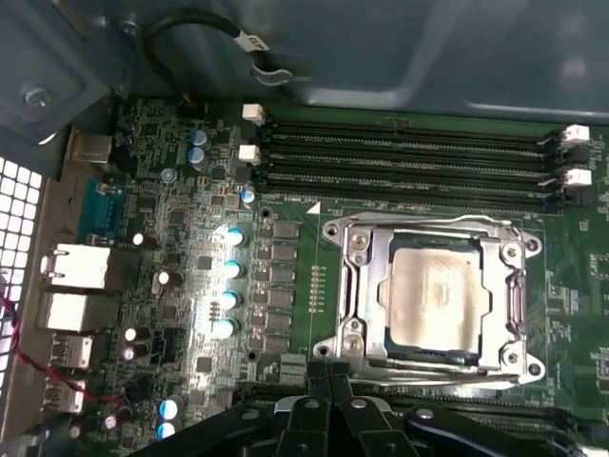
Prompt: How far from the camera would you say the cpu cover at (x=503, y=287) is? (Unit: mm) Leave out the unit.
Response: 167

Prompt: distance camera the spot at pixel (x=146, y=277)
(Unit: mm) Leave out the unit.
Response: 178

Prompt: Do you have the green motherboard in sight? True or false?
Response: true

